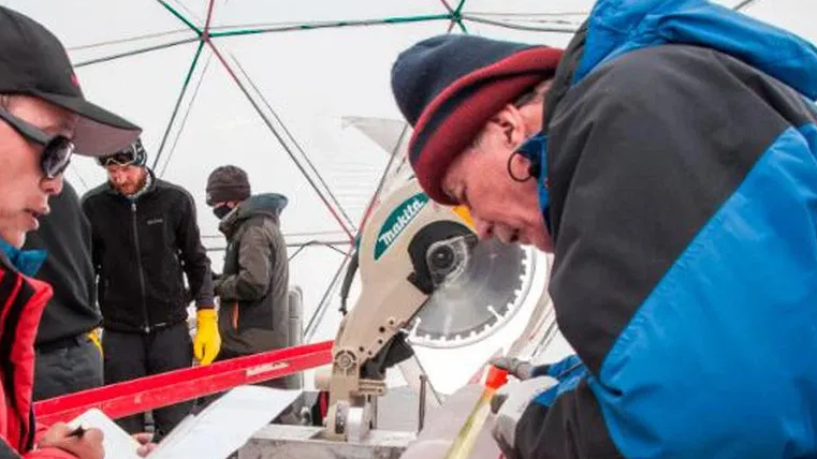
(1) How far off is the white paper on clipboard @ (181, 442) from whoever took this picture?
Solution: 1.6 m
